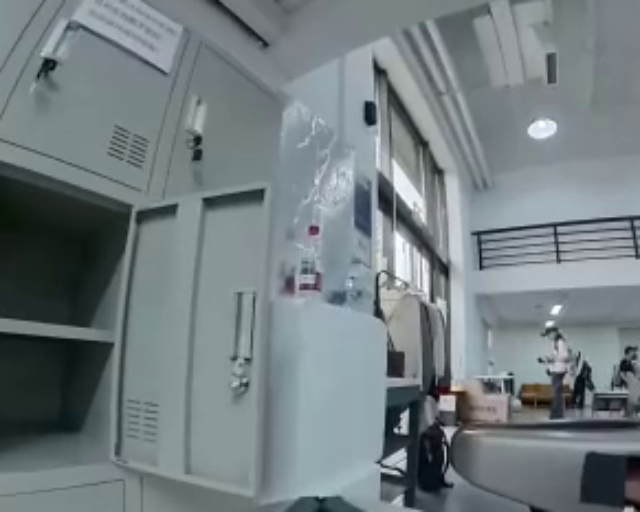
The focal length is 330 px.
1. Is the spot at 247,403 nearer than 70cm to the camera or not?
yes
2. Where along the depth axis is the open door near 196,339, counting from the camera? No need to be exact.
43cm
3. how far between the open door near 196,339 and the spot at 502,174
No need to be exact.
804cm
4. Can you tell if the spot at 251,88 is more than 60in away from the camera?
no
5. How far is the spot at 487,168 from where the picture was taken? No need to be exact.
681cm
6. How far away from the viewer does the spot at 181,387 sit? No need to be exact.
40cm
